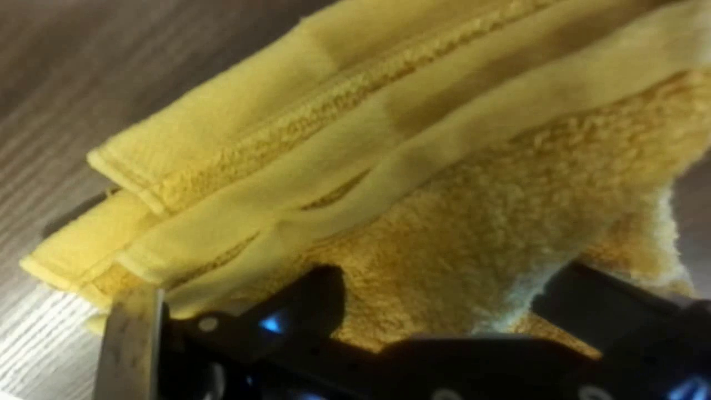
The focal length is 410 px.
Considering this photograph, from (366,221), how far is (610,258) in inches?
3.11

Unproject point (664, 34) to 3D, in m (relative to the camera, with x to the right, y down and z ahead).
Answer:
(0.078, -0.042, 0.103)

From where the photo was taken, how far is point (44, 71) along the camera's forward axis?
0.342ft

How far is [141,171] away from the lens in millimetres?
114

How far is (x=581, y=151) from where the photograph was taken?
113 millimetres

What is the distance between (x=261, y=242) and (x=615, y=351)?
9.6cm

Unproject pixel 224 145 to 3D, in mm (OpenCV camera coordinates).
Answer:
(-37, -16, 114)

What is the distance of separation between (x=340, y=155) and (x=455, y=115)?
0.112ft

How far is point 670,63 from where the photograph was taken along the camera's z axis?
0.345 feet

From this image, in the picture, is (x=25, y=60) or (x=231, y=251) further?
(x=231, y=251)

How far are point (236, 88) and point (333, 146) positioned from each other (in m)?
0.030

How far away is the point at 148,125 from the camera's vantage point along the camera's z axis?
10.9 cm

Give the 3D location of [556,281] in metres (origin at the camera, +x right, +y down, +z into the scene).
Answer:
(0.067, 0.027, 0.137)

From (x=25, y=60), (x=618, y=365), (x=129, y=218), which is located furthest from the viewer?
(x=129, y=218)

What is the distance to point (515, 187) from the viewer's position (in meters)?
0.119

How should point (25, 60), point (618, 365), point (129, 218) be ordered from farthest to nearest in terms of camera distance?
1. point (129, 218)
2. point (25, 60)
3. point (618, 365)

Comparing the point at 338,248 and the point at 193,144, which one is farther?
the point at 338,248

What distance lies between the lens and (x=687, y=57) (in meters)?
0.104

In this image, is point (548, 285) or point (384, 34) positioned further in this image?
point (548, 285)

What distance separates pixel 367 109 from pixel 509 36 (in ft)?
0.137

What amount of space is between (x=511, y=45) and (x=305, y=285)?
90 millimetres

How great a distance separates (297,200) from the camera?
0.408ft

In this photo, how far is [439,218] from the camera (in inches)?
4.99
